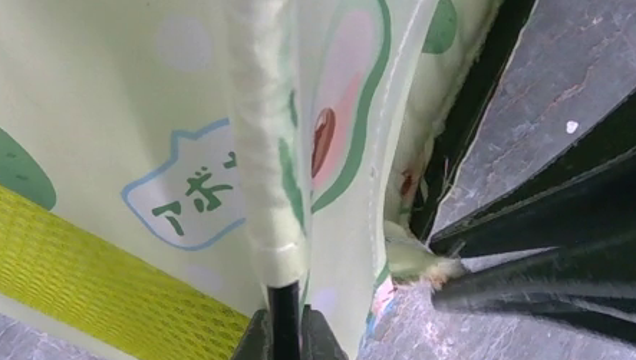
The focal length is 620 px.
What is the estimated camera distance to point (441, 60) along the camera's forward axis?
28.9 cm

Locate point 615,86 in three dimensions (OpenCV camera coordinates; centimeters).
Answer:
(15.6, -4.8, 33.5)

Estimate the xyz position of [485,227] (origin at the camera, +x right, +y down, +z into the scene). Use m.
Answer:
(0.049, 0.014, 0.184)

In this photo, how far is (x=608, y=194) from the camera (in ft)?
0.528

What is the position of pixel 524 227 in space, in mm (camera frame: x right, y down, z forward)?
(60, 14, 180)

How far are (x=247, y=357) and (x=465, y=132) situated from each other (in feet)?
0.680

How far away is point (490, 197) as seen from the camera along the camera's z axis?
1.043 feet

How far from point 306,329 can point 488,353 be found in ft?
0.752

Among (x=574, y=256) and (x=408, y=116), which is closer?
(x=574, y=256)

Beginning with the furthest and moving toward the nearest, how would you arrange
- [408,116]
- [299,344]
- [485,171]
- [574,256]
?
1. [485,171]
2. [408,116]
3. [574,256]
4. [299,344]

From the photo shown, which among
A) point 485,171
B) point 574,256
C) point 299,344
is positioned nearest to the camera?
point 299,344

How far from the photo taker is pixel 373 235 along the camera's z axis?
0.164 meters

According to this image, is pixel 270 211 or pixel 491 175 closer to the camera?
pixel 270 211

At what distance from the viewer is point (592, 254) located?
0.153 metres

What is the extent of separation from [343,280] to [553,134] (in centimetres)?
20.9

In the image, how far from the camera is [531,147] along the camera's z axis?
323 millimetres

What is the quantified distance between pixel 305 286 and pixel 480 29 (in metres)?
0.213

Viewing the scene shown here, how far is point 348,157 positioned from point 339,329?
0.055m

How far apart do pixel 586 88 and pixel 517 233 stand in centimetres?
17.9

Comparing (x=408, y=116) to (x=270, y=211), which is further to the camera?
(x=408, y=116)

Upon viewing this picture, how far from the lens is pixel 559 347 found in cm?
33.2

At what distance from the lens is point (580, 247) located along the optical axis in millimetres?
157

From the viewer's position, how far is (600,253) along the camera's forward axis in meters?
0.151
